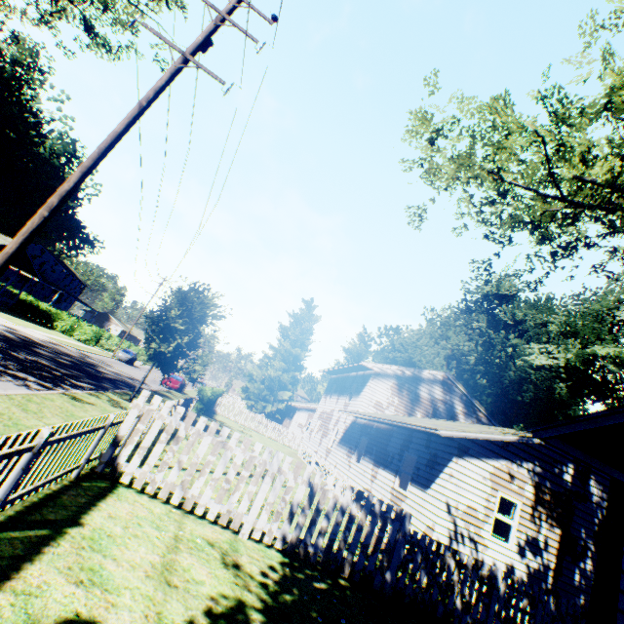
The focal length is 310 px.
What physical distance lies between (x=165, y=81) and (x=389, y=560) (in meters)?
12.5

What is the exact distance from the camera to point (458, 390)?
76.2ft

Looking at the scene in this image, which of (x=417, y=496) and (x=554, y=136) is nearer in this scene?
(x=417, y=496)

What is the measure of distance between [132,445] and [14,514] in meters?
2.54

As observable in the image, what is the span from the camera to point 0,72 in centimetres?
4241

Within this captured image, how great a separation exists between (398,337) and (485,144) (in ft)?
77.7

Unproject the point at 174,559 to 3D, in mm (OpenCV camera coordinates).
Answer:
(-2283, 4091, 5164)

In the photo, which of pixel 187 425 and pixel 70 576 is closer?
pixel 70 576

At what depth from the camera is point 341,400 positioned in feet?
82.4

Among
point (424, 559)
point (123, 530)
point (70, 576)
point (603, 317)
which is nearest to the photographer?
point (70, 576)

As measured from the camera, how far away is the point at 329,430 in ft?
80.1

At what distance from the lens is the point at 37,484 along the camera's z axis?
485cm

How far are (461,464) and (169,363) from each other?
1454cm

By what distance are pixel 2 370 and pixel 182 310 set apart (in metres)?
7.55

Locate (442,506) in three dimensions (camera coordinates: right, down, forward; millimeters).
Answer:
(4488, 6707, 10758)

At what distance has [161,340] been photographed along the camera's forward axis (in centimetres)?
1559

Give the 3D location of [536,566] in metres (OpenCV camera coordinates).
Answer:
(7.98, 9.05, 11.08)

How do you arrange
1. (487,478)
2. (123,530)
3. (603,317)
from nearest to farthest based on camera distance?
(123,530)
(487,478)
(603,317)

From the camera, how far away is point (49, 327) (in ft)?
127

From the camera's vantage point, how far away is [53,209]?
19.1 feet

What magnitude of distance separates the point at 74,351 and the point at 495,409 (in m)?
42.1

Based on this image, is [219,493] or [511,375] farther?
[511,375]

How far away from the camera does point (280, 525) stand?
9047mm
